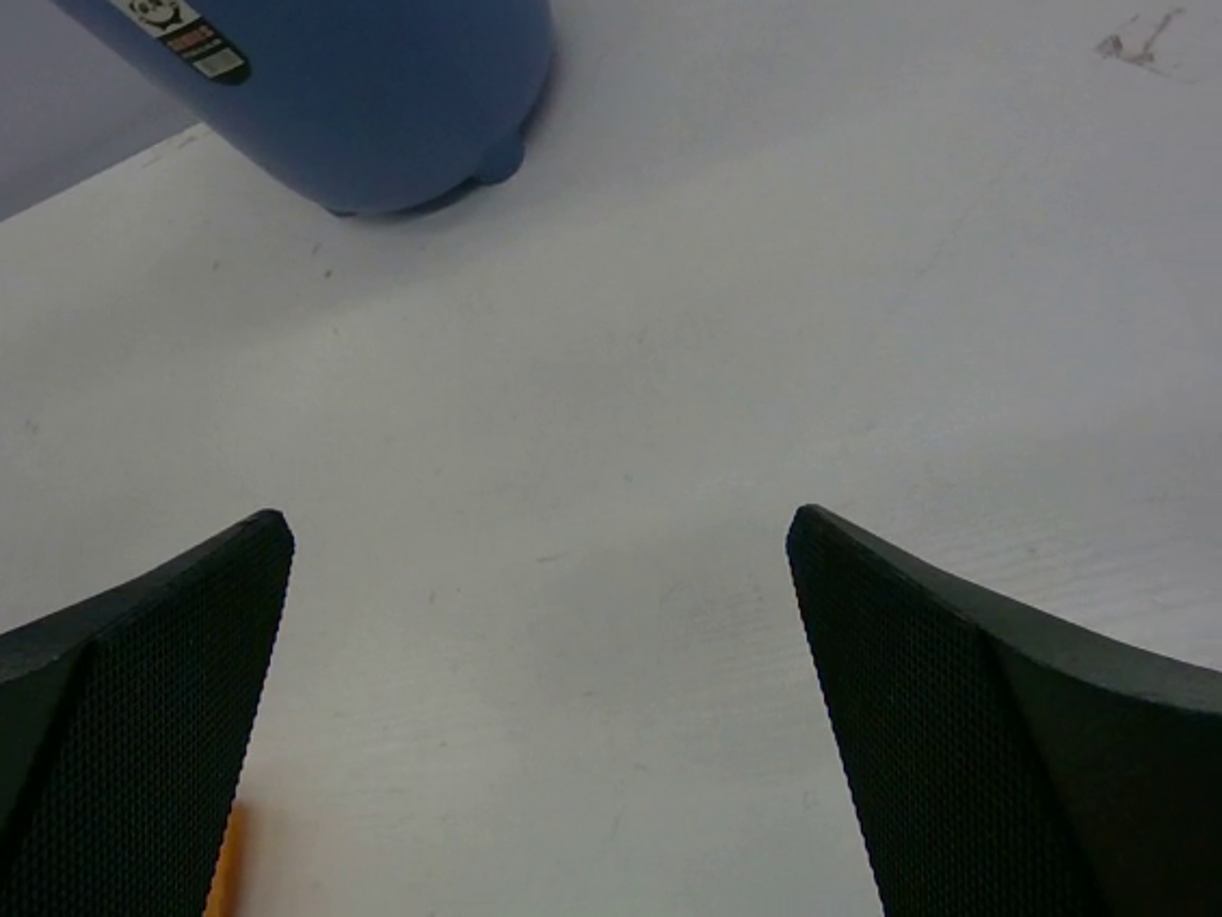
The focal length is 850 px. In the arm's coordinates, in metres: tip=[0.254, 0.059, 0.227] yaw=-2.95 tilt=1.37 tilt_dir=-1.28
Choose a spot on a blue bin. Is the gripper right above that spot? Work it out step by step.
Blue bin: at (353, 29)
Where the gripper would land: (794, 691)
Offset right in the image ~ -0.127 m
Offset up in the image ~ 0.272 m
Image right, in the arm's axes = (cos(yaw), sin(yaw)) = (cos(-2.95), sin(-2.95)) = (-0.982, -0.190)
Image up, in the arm's axes = (-sin(yaw), cos(yaw)) = (0.190, -0.982)
Move = offset right * image right + offset up * image up = -0.127 * (-0.982, -0.190) + 0.272 * (0.190, -0.982) = (0.176, -0.243) m
New position = tip + move = (0.254, 0.059) + (0.176, -0.243) = (0.430, -0.184) m
Distance to move = sqrt(0.176**2 + (-0.243)**2) = 0.300 m
Lined up (within 0.02 m)? 0.300 >= 0.02, so no
